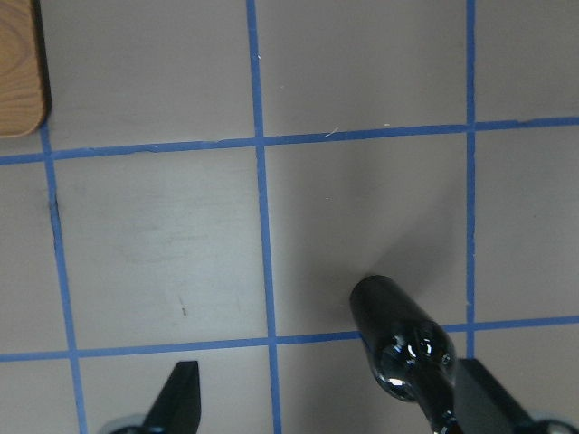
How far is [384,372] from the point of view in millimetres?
328

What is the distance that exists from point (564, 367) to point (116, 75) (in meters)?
0.61

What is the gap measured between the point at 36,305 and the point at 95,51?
291 mm

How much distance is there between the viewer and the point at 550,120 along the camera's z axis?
45.0 cm

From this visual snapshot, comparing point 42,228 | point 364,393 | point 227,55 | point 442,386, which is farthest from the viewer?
point 364,393

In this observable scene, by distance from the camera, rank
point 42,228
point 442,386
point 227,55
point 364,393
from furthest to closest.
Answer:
1. point 364,393
2. point 42,228
3. point 227,55
4. point 442,386

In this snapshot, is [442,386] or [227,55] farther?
[227,55]

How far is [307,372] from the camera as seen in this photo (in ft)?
1.63

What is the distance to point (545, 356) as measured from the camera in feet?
1.63

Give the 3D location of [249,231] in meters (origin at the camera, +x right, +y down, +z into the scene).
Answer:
(-0.049, 0.017, 0.467)

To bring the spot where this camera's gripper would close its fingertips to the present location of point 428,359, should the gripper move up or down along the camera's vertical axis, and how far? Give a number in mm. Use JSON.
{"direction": "down", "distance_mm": 50}

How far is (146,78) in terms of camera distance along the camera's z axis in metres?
0.44

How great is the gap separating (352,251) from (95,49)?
13.71 inches

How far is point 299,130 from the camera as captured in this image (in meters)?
0.45

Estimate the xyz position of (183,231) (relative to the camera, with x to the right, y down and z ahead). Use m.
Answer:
(-0.123, 0.018, 0.467)

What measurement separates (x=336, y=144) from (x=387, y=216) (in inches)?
3.87

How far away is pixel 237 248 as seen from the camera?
0.47 metres

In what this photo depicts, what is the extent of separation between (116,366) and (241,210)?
0.788 ft

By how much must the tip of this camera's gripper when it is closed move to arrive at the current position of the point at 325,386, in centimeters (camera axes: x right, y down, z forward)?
(2.6, 14.6, 34.0)

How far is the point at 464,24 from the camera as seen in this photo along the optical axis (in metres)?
0.43

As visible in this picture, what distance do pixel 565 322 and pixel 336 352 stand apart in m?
0.27

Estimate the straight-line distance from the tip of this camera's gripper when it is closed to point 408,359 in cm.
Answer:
18.6

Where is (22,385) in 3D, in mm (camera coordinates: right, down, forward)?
(-325, 203, 498)

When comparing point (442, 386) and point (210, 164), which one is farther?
point (210, 164)

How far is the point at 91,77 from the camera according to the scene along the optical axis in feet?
1.44

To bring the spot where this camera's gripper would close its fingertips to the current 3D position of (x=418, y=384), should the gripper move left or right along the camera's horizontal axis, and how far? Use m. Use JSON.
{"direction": "right", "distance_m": 0.079}
